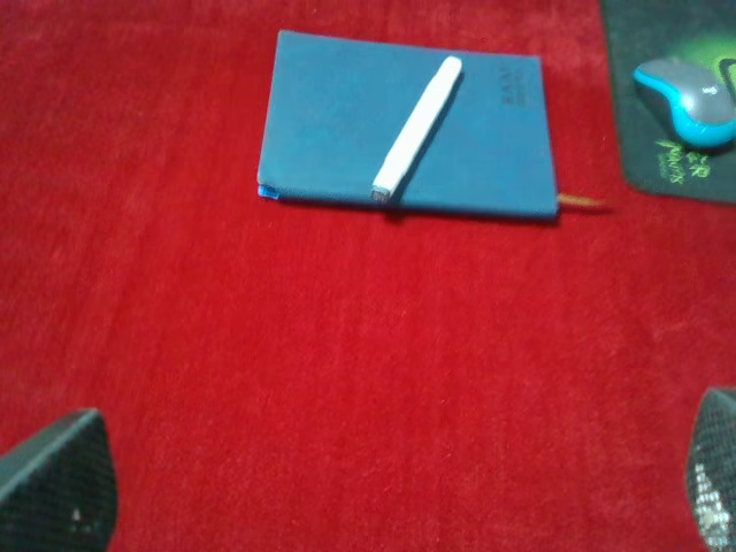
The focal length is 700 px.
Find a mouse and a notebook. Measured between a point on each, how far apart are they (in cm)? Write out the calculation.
Mouse: at (689, 102), depth: about 53.7 cm
Notebook: at (346, 128), depth: about 51.5 cm
Difference in the image plane: about 26.1 cm
Depth difference = 53.7 - 51.5 = 2.2 cm
Straight-line distance = sqrt(difference in the image plane^2 + depth difference^2) = sqrt(26.1^2 + 2.2^2) = 26.2 cm
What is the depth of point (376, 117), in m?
0.52
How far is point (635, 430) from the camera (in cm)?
41.9
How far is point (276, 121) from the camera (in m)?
0.51
